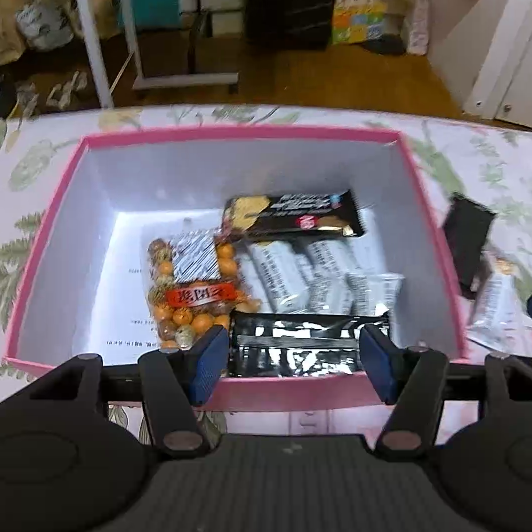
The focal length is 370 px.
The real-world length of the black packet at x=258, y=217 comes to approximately thirteen centimetres.
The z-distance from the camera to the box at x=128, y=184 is thirty-four centimetres.
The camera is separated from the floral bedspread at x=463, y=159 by forty-six centimetres.
